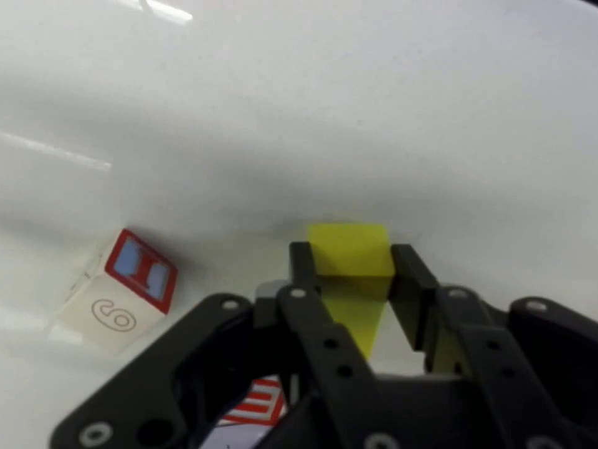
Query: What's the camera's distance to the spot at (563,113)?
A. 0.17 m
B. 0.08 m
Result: A.
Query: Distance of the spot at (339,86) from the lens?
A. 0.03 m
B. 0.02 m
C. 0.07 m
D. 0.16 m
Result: D.
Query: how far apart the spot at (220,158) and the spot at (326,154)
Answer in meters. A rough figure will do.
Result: 0.04 m.
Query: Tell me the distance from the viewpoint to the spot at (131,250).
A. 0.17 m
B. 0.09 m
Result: A.
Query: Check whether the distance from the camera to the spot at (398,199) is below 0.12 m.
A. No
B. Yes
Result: A.
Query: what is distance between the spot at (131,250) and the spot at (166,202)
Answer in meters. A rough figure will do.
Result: 0.02 m.
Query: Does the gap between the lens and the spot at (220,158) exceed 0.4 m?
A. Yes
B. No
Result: B.
